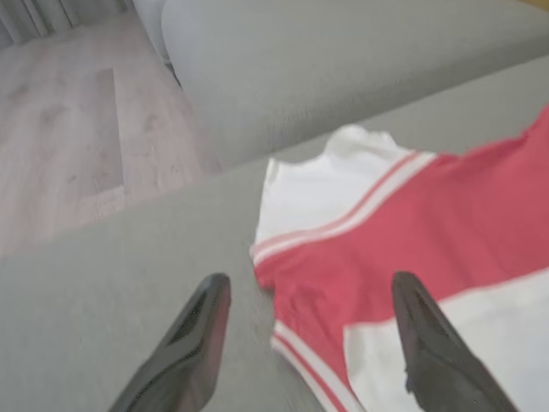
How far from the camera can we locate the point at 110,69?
2.112 m

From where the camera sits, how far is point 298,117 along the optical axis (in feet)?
1.792

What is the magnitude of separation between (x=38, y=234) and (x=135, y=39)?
1747 millimetres

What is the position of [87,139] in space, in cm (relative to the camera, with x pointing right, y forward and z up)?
(-62.8, 148.0, 22.1)

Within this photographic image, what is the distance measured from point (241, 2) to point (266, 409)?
3.082 feet

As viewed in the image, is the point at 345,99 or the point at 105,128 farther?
the point at 105,128

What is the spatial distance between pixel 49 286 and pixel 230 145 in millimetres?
398

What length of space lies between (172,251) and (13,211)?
43.79 inches

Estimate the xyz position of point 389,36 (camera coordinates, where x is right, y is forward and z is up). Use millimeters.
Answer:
(170, 623, 249)

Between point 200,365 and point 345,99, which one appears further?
point 345,99

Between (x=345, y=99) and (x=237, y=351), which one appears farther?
(x=345, y=99)

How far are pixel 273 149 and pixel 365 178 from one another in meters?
0.281

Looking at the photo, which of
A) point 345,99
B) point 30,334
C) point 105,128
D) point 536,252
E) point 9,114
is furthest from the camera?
point 9,114

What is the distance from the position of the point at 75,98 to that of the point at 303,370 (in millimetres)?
1945

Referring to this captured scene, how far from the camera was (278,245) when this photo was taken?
0.836 ft

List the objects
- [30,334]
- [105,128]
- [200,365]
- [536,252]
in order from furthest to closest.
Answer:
[105,128], [30,334], [536,252], [200,365]

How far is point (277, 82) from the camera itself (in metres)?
0.594

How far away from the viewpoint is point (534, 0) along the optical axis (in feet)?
2.373

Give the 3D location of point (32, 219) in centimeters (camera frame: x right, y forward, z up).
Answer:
(-63.6, 113.7, -3.8)

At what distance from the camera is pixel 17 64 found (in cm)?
259.5

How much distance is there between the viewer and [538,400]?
151 millimetres

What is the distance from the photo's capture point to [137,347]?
231mm

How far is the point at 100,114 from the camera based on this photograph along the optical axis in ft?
5.421
